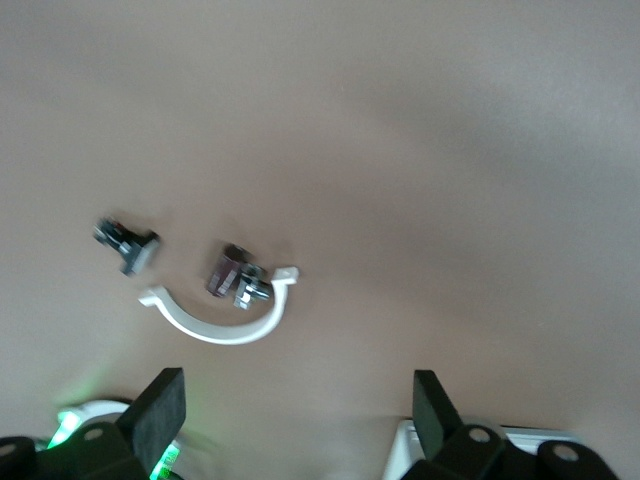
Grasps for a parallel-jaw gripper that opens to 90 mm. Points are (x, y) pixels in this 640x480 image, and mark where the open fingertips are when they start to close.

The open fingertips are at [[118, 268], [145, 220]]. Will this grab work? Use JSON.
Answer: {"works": true}

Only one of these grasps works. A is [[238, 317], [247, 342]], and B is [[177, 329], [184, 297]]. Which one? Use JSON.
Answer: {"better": "A", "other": "slips"}

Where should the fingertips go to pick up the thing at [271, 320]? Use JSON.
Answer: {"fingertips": [[258, 294], [301, 301]]}

